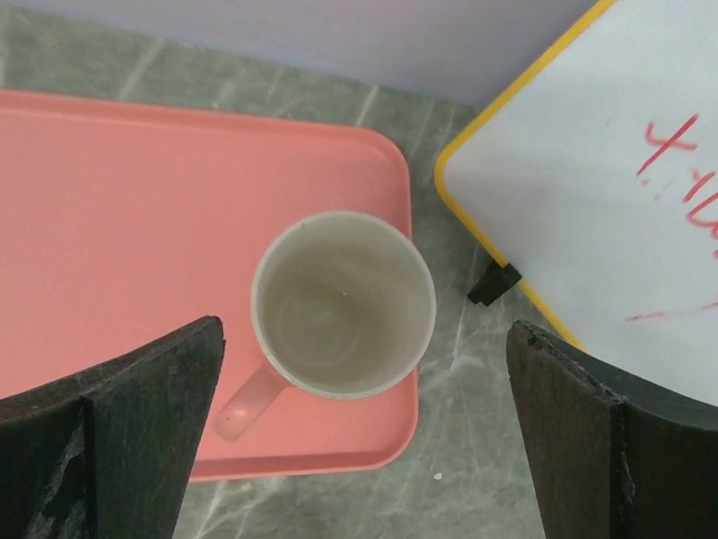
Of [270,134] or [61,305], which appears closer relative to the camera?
[61,305]

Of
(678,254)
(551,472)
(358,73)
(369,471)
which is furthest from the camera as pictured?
(358,73)

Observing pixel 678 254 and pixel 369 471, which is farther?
pixel 369 471

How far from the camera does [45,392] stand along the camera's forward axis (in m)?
0.092

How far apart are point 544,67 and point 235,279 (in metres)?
0.217

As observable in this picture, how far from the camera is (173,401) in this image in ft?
0.386

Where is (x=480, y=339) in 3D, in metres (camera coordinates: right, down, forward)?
(0.085, 0.049, 0.335)

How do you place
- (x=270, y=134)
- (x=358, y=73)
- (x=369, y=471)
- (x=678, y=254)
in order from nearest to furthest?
(x=678, y=254) < (x=369, y=471) < (x=270, y=134) < (x=358, y=73)

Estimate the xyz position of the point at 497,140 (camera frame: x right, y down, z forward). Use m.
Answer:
(0.083, -0.077, 0.288)

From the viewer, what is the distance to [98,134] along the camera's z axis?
307 millimetres

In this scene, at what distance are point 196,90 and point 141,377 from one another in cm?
27.6

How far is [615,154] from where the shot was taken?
26.1 centimetres

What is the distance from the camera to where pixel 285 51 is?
0.345 m

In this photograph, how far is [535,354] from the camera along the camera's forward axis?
11.7 cm

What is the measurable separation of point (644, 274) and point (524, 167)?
9.6 cm

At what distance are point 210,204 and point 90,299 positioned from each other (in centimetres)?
8.8

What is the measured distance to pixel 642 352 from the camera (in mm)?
302

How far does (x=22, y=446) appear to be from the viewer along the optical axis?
7.1 cm

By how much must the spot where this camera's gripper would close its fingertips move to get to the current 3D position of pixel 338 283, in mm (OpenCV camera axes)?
(-14, -9, 150)

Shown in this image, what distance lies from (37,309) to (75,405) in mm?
236

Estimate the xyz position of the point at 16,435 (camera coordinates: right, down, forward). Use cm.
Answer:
(-4.7, 2.3, 6.9)

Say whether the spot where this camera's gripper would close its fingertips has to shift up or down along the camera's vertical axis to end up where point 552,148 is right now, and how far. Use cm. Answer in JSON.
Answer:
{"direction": "up", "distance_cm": 8.8}

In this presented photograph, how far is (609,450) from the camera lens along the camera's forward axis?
7.9cm

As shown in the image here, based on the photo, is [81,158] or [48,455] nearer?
[48,455]

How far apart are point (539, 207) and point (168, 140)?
9.31 inches

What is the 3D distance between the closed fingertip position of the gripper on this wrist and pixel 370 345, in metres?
0.146

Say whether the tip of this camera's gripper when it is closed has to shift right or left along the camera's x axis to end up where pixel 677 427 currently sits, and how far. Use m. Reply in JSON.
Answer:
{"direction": "right", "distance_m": 0.039}
